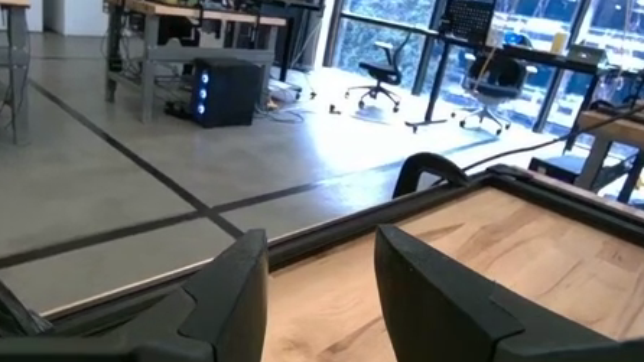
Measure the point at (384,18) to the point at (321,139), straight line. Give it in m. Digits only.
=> 2.279
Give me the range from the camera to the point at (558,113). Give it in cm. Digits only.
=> 430.1
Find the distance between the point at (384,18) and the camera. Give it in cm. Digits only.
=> 514.2
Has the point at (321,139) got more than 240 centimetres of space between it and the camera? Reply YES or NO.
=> YES
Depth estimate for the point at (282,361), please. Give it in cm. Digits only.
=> 33.5
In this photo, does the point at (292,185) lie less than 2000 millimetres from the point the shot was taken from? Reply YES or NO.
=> NO
